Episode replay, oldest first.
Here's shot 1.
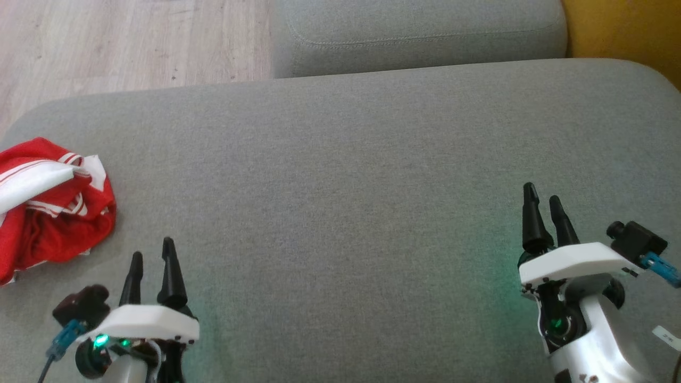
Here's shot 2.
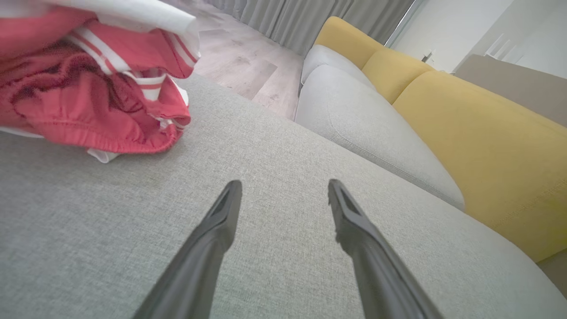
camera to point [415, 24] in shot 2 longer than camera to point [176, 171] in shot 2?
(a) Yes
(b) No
a
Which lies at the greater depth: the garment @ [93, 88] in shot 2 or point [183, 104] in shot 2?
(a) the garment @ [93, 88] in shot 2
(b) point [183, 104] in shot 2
b
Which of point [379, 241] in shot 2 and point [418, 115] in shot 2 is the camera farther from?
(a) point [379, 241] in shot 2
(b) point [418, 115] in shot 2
b
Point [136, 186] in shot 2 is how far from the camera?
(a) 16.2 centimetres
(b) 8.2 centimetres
a
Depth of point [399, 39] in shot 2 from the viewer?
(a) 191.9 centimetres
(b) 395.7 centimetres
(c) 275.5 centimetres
c
